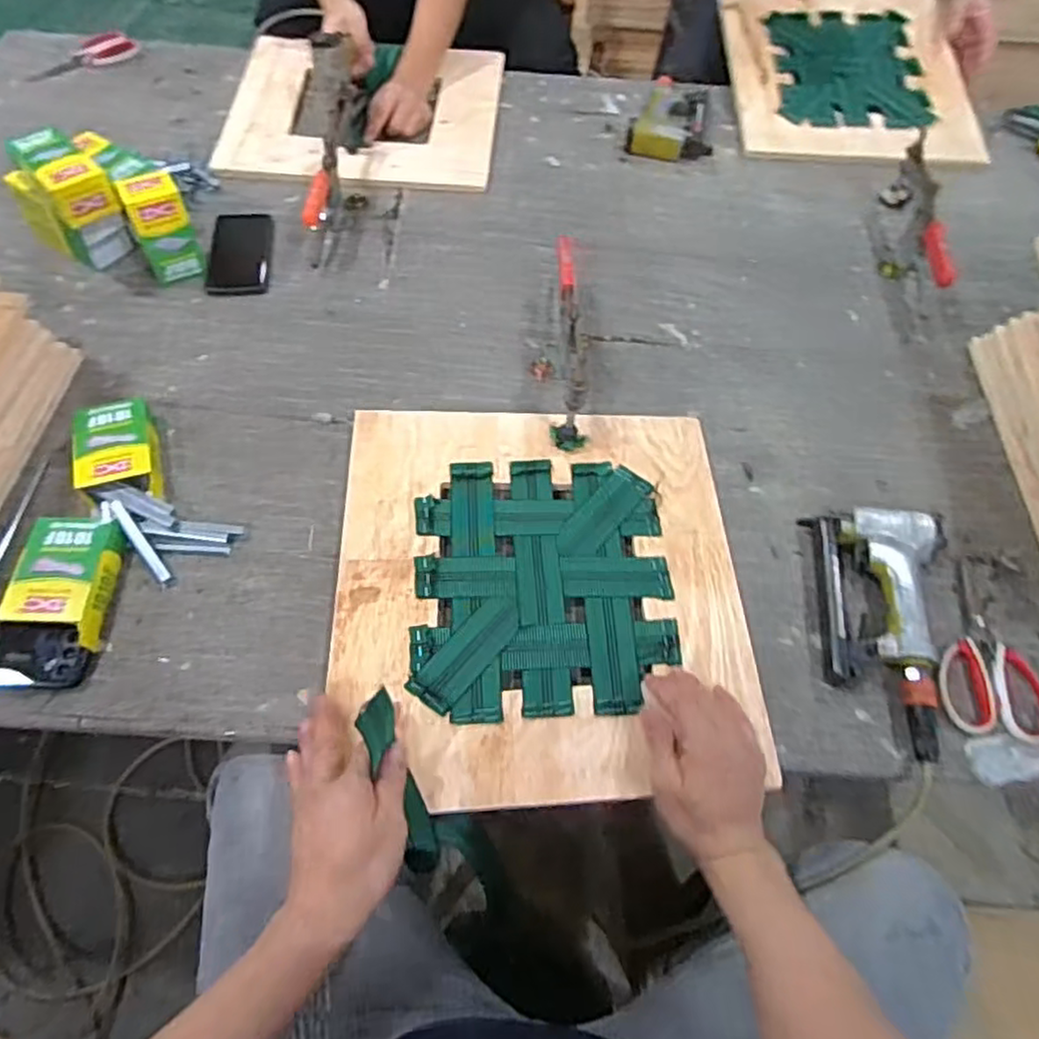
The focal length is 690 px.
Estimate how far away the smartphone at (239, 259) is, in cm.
95.8
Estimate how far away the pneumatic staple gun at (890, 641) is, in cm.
68.1
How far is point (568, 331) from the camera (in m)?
0.800
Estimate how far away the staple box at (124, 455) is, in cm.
74.8
